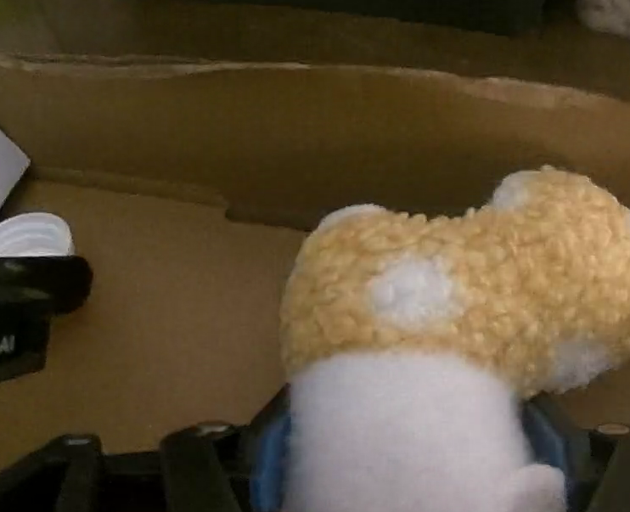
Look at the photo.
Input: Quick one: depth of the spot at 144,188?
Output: 255 mm
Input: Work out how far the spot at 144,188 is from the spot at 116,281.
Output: 43 mm
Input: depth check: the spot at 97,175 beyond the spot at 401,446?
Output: yes
